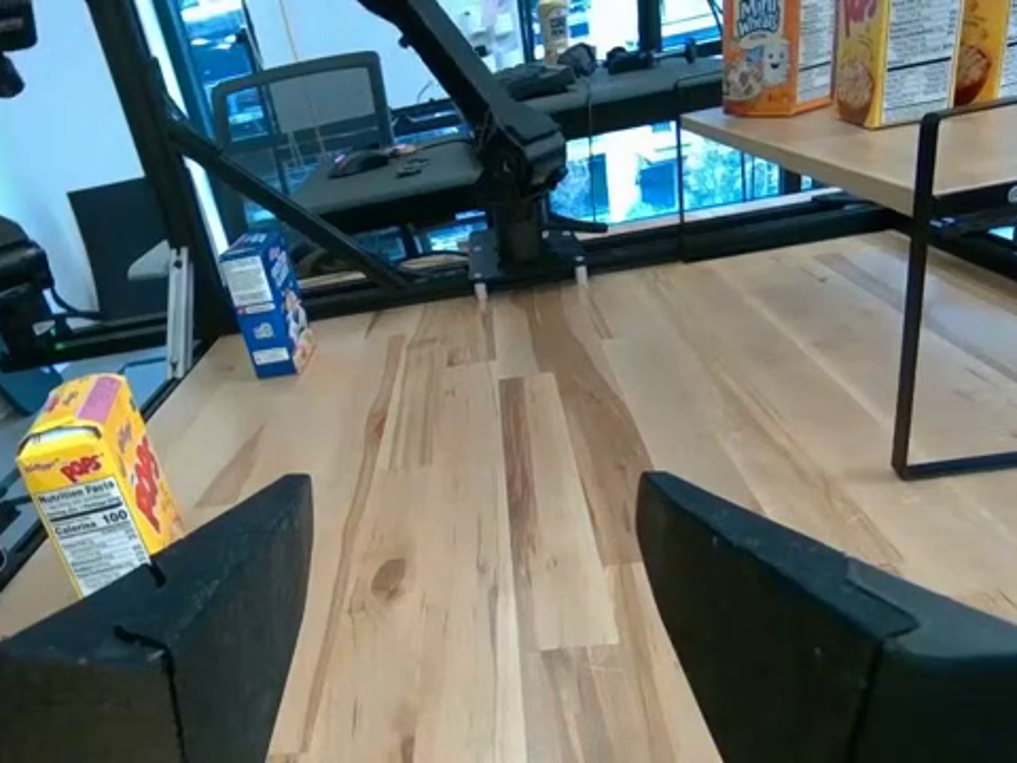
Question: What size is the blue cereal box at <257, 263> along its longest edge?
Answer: Roughly 13.4 cm

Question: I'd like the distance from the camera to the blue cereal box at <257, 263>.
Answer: Roughly 59.8 cm

